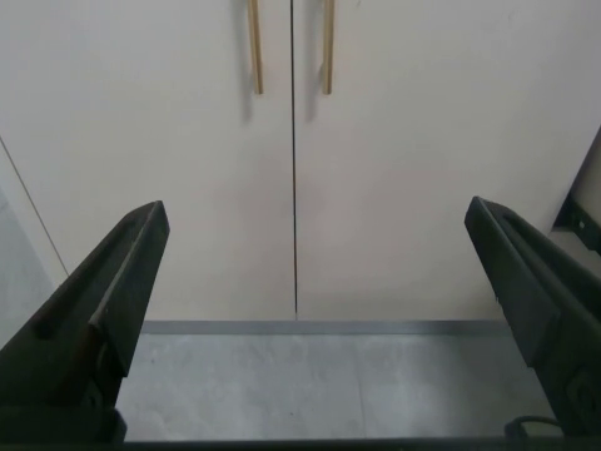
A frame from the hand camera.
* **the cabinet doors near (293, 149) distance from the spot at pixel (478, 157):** 0.247 meters.
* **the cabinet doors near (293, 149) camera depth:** 0.536 meters.
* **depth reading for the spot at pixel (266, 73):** 0.475 meters.
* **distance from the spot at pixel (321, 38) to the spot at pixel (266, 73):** 0.074 meters.
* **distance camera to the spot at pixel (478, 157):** 0.543 meters.
